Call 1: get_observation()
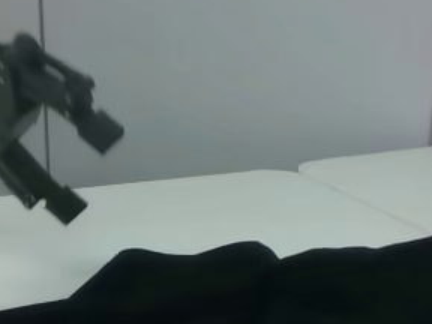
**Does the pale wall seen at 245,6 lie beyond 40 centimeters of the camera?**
Yes

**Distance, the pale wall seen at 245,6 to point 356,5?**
About 11.5 centimeters

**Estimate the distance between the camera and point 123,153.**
About 86.7 centimeters

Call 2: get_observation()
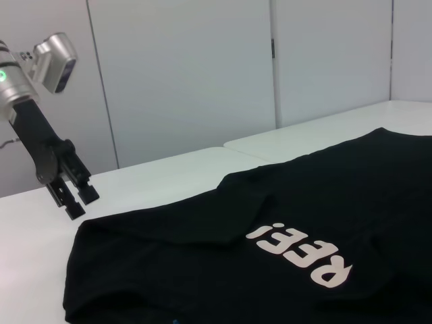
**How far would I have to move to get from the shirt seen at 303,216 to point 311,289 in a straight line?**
About 15.6 centimeters

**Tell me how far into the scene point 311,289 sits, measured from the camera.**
About 36.8 centimeters

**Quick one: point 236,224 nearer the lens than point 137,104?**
Yes

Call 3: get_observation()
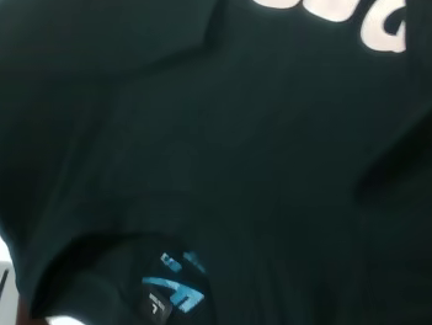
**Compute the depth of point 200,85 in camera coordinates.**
About 41.1 centimeters

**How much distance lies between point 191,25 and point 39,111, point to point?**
About 11.9 centimeters

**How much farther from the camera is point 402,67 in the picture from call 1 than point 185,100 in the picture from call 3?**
53.2 centimeters

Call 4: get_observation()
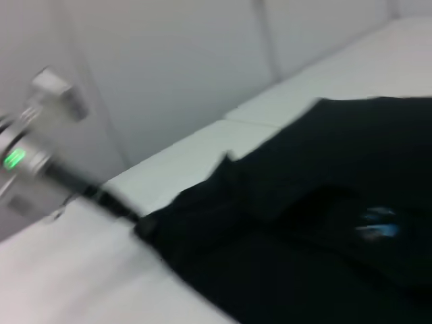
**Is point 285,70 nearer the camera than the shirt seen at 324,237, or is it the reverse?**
The shirt seen at 324,237

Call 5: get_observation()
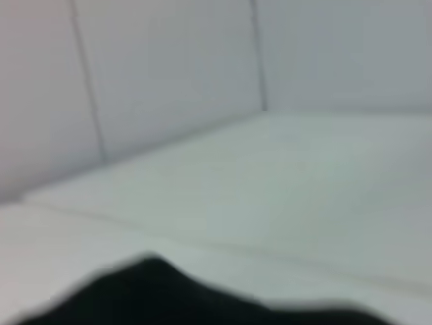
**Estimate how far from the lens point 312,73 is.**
About 115.1 centimeters

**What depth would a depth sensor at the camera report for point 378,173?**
About 73.2 centimeters

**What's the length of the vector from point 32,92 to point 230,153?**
About 31.0 centimeters

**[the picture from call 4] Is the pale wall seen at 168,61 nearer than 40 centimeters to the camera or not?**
No

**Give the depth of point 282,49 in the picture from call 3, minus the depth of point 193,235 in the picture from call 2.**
-10.2 centimeters

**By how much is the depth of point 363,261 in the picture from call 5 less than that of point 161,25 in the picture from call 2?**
35.6 centimeters

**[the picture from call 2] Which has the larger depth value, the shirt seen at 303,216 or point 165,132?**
Point 165,132

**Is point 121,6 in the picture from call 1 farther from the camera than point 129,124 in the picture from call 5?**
No

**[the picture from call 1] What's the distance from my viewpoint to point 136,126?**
About 86.4 centimeters

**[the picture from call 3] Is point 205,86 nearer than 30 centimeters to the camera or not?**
No

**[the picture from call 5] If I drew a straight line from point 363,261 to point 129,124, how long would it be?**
About 61.0 centimeters

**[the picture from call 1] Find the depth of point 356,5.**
About 90.8 centimeters

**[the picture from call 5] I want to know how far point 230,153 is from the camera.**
About 95.7 centimeters

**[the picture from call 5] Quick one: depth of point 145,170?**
About 92.4 centimeters

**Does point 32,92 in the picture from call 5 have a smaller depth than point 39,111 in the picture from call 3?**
No

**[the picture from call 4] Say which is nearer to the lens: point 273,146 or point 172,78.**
Point 273,146

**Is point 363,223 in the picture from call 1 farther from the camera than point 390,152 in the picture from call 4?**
Yes

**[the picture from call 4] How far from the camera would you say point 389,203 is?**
About 40.9 centimeters

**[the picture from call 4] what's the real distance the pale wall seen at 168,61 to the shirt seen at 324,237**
About 58.8 centimeters

